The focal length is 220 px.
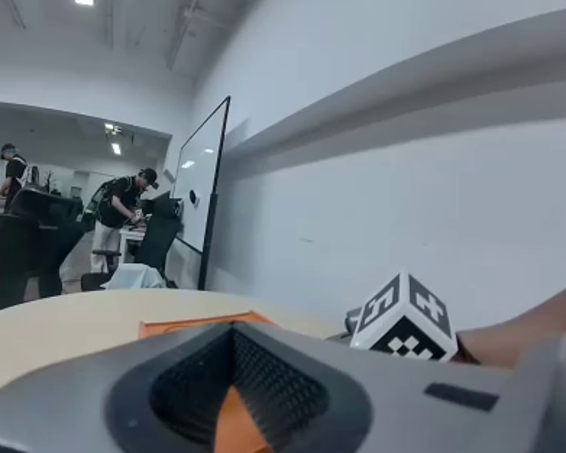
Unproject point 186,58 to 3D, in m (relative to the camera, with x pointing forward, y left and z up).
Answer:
(2.259, 1.182, 2.271)

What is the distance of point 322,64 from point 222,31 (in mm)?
2074

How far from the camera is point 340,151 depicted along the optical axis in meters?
0.854

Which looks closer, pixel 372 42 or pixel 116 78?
pixel 372 42

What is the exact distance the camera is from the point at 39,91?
1379 mm

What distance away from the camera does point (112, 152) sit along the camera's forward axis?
3670 millimetres

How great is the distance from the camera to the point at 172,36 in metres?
1.959

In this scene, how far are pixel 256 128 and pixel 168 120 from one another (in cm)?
228.8

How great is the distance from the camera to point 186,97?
8.782 ft

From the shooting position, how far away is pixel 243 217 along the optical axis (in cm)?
140.1

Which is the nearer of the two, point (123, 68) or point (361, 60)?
point (361, 60)

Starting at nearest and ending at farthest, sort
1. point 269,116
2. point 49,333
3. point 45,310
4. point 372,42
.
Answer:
point 49,333
point 45,310
point 372,42
point 269,116

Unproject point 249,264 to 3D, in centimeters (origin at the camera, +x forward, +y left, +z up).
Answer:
(127.2, 19.1, -22.4)

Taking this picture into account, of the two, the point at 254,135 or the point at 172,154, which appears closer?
the point at 254,135

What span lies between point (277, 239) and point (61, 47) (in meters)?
3.725

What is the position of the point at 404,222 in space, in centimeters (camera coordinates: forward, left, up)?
(63.9, -36.2, 1.1)

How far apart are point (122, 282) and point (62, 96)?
9.098ft

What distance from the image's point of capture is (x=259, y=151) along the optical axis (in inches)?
52.38

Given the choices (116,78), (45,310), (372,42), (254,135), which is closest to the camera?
(45,310)

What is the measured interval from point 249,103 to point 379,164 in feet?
2.830

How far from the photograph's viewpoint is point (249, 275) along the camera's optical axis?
1246mm

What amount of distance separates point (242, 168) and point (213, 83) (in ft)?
4.058

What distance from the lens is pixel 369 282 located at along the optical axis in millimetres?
698
